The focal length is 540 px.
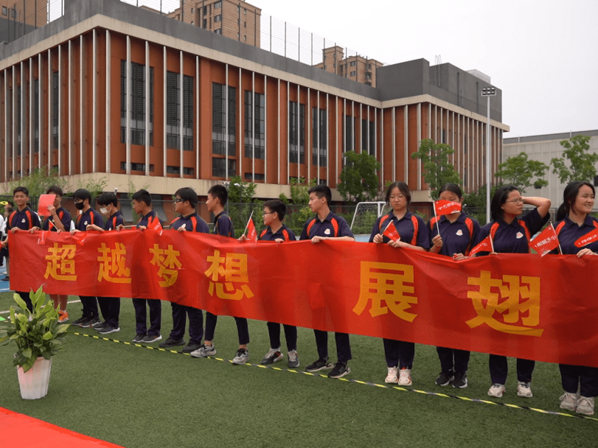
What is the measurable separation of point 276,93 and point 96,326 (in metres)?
36.3

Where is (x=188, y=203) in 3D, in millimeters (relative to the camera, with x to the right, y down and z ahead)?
(-1318, -241, 6403)

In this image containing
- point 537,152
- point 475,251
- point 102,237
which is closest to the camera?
point 475,251

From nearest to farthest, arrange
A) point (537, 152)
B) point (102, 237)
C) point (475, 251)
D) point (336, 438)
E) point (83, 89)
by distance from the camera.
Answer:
point (336, 438) → point (475, 251) → point (102, 237) → point (83, 89) → point (537, 152)

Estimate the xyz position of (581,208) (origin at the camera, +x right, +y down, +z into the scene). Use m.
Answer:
(2.21, -0.12, 4.42)

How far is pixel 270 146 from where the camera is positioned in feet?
137

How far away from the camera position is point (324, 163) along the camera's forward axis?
47193 millimetres

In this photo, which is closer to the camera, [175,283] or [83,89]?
[175,283]

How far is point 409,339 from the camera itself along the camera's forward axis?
4.97 m

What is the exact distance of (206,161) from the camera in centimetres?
3668

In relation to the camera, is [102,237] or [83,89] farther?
[83,89]

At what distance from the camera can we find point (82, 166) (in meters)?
31.8

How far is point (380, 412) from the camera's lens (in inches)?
174

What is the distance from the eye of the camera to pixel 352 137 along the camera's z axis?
49962mm

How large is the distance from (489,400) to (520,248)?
133 cm

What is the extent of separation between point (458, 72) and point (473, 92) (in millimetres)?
4318

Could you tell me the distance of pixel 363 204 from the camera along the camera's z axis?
37187 mm

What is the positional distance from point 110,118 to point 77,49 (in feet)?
17.3

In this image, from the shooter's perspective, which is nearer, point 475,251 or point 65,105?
point 475,251

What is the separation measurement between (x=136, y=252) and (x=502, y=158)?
7289 cm

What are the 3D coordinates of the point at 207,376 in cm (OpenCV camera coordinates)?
(-91, 151, 534)

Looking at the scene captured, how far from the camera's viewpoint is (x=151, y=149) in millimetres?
33830

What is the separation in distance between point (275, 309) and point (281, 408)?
54.4 inches
